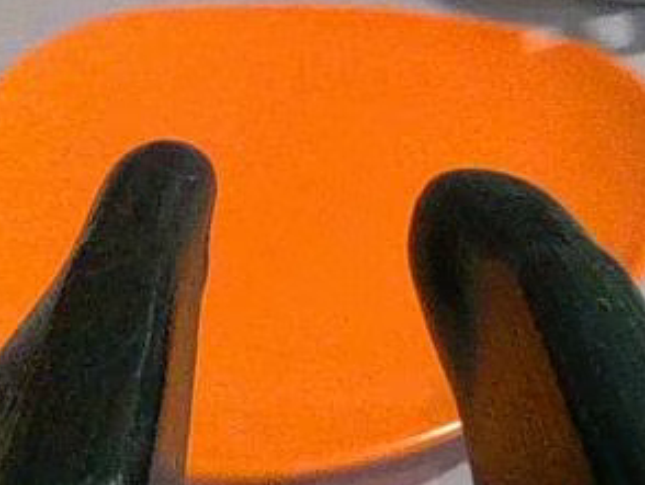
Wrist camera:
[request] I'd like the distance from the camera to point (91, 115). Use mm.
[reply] About 309 mm from the camera.
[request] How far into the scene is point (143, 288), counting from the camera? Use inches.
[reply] 2.8 in from the camera.
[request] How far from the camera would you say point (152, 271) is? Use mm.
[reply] Around 74 mm.
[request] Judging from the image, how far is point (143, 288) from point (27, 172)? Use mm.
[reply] Best guess: 227 mm.
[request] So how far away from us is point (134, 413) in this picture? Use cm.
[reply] Point (134, 413) sits about 6.3 cm away.
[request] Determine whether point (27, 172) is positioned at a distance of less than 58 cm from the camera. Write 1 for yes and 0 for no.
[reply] 1
